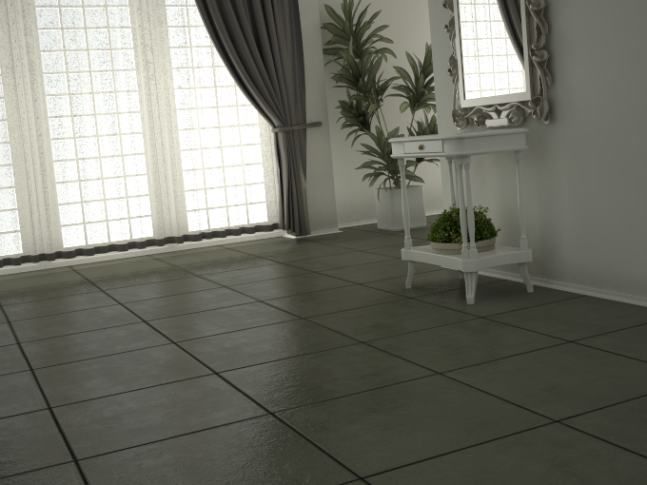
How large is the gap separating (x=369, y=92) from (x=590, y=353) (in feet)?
14.2

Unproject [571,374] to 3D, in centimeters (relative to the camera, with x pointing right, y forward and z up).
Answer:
(81, 274, -43)

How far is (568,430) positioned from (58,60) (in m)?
5.12

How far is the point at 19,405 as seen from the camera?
9.89 ft

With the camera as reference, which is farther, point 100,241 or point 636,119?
point 100,241

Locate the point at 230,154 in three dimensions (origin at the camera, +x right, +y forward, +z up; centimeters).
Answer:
(-75, 684, 72)

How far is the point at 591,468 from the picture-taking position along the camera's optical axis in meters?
2.00

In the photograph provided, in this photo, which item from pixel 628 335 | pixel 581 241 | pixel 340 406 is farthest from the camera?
pixel 581 241

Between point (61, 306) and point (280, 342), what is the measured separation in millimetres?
1900

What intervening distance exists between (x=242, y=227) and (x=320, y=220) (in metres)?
0.71

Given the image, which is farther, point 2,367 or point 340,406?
point 2,367

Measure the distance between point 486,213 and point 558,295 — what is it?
2.61 feet

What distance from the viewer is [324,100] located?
7.23m

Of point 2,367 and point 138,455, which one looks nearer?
point 138,455

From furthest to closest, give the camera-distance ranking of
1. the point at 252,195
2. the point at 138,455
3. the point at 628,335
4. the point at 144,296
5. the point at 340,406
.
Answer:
the point at 252,195 → the point at 144,296 → the point at 628,335 → the point at 340,406 → the point at 138,455

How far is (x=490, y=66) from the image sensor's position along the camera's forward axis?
428 centimetres

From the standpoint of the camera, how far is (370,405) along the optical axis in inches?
104

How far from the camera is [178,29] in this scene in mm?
6596

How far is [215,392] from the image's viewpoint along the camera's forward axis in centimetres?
294

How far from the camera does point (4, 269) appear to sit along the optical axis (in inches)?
257

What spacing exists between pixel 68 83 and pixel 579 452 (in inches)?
217

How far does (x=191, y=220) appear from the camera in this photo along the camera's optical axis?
6.75 metres

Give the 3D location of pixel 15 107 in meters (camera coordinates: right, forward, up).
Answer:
(-2.24, 6.22, 0.98)
